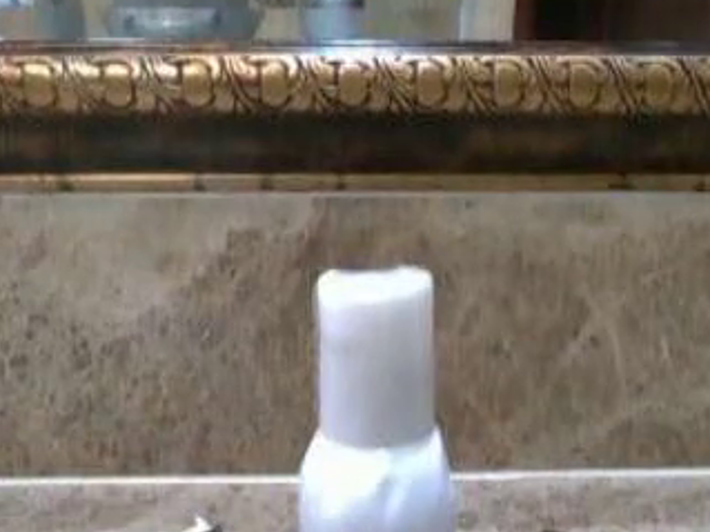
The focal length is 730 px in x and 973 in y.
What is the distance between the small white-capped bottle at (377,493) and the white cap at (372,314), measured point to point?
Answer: My estimate is 0.031 m.
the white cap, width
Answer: It's about 0.027 m across.
